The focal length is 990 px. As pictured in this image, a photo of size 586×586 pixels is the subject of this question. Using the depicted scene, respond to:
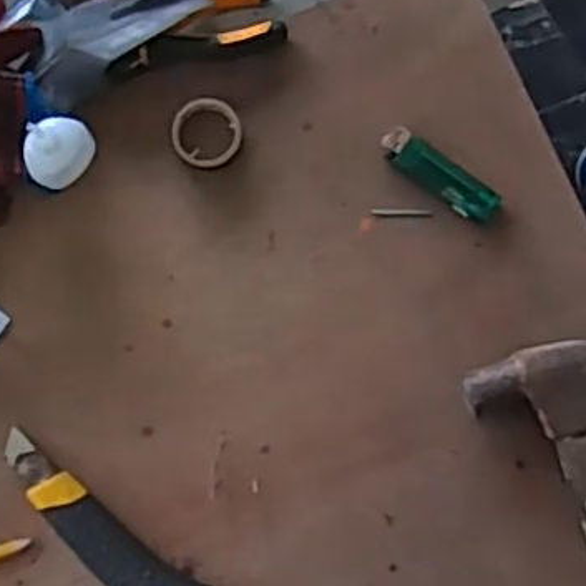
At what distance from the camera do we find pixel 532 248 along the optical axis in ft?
2.085

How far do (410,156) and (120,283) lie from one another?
201 mm

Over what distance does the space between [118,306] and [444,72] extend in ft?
0.850

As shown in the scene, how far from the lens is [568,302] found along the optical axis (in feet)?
2.101

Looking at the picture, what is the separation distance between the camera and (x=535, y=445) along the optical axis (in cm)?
62.9

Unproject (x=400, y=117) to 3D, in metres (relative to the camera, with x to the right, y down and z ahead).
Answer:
(0.070, -0.114, 0.635)

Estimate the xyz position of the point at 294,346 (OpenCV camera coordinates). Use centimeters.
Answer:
(0.0, 3.2, 63.7)

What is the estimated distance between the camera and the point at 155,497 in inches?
24.69

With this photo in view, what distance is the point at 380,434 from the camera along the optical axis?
639 mm

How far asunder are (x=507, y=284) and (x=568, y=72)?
0.277m

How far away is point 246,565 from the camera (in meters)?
0.630

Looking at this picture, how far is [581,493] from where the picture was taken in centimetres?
61.7

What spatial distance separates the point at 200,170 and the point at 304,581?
0.854 ft

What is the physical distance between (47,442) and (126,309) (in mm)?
95

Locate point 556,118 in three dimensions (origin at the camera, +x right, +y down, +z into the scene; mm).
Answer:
(222, -148, 838)

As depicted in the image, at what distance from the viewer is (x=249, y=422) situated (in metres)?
0.631

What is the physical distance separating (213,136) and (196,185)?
0.034m

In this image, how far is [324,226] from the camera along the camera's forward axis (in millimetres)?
639
